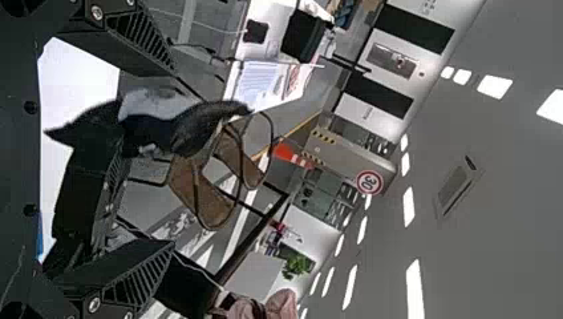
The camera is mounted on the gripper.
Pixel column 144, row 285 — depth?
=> About 16 cm
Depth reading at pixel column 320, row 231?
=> About 1000 cm
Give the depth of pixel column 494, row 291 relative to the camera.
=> About 233 cm
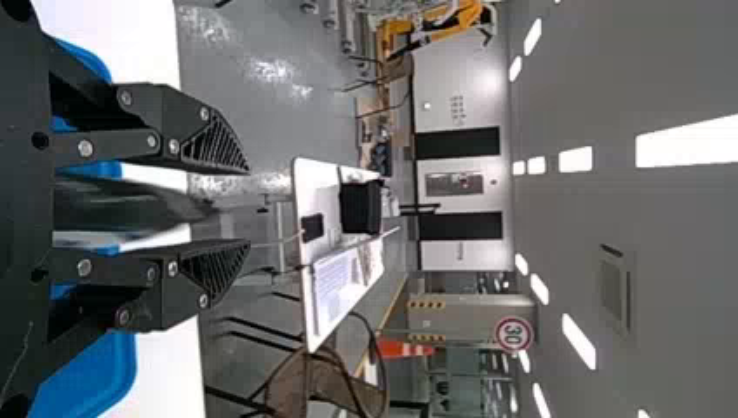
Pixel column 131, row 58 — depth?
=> About 49 cm
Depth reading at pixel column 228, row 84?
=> About 210 cm
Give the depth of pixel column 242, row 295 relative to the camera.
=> About 208 cm
